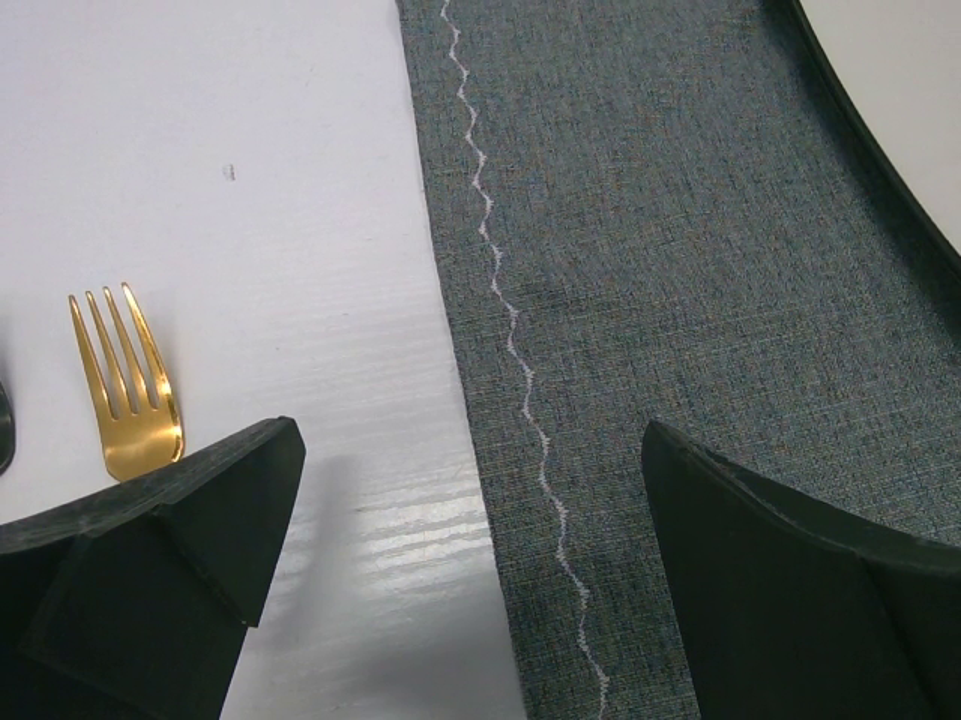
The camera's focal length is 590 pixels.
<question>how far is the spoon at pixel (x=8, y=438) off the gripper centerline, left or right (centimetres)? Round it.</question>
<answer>left: 14cm</answer>
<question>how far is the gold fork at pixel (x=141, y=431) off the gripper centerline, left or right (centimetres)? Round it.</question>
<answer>left: 10cm</answer>
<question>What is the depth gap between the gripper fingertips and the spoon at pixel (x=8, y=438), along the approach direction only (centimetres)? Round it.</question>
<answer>1cm</answer>
